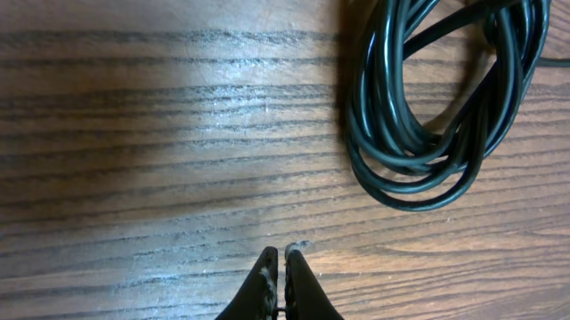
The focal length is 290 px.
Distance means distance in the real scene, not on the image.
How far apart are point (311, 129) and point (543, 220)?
0.205 meters

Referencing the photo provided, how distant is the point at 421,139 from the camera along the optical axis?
0.386 feet

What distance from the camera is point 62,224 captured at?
0.092 metres

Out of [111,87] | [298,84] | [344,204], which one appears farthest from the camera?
[344,204]

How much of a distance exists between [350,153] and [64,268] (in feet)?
0.364

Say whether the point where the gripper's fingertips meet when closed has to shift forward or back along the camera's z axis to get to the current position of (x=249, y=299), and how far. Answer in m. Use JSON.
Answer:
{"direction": "back", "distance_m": 0.034}

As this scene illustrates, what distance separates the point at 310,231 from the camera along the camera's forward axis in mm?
130

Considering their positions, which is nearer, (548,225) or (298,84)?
(298,84)

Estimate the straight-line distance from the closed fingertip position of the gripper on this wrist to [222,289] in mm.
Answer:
40

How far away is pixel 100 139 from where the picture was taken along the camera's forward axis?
0.297 feet

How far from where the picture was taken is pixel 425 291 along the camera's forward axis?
172mm

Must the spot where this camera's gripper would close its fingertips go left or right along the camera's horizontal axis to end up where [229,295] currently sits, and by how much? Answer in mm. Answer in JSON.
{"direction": "left", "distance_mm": 23}

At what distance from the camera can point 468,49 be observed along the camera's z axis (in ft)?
0.461

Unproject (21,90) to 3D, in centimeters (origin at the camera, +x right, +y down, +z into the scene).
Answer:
(-7.4, -2.0, 8.1)

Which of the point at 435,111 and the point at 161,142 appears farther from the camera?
the point at 435,111

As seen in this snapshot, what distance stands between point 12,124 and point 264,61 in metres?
0.078

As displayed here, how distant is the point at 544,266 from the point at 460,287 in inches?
3.77

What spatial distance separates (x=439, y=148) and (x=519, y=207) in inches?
4.84

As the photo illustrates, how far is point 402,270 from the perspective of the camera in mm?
160

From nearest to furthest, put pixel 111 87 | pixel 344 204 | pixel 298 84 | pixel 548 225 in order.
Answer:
pixel 111 87 → pixel 298 84 → pixel 344 204 → pixel 548 225

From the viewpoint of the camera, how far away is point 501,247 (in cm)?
19.4

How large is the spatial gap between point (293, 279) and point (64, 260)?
3.11 inches

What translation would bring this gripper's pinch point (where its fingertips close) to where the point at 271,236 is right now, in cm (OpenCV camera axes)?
(-0.5, -0.1, 2.7)

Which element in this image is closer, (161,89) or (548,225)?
(161,89)

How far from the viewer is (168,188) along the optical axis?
0.102 m

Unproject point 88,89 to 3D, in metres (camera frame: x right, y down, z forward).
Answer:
(-0.059, -0.022, 0.086)

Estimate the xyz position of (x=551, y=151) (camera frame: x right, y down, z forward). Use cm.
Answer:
(17.6, -0.6, 19.0)
